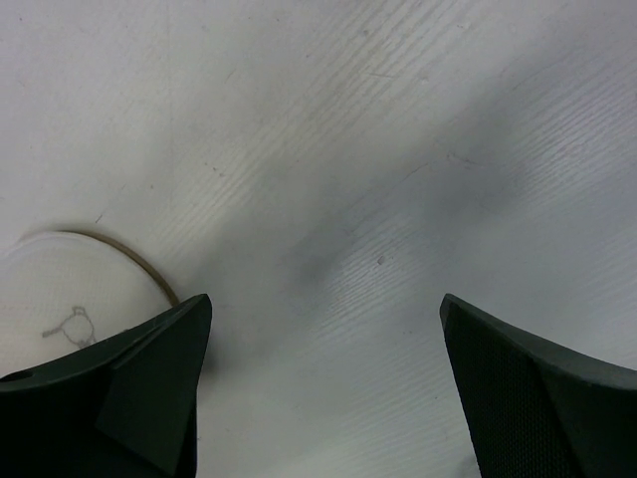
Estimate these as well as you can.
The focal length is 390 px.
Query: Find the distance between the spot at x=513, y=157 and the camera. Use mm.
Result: 164 millimeters
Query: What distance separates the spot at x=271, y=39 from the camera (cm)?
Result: 17.6 centimeters
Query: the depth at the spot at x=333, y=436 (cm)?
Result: 25.7 centimeters
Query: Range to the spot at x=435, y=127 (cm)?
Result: 16.9 centimeters
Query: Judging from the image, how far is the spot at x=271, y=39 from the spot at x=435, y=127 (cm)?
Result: 8.4 centimeters
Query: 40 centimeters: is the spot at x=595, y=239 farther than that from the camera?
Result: no
